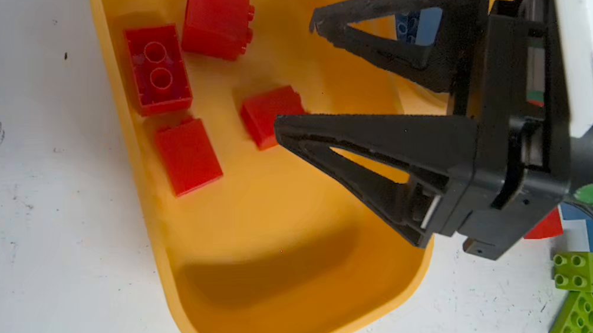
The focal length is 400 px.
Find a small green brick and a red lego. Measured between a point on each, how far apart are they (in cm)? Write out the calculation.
Small green brick: pixel (580, 270), depth ~ 34.3 cm
Red lego: pixel (219, 10), depth ~ 25.4 cm
Gap across the image ~ 34.6 cm
Depth gap = 34.3 - 25.4 = 8.9 cm
Total distance = sqrt(gap across the image**2 + depth gap**2) = sqrt(34.6**2 + 8.9**2) = 35.7 cm
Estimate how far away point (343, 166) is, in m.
0.173
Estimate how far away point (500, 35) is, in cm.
14.5
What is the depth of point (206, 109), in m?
0.272
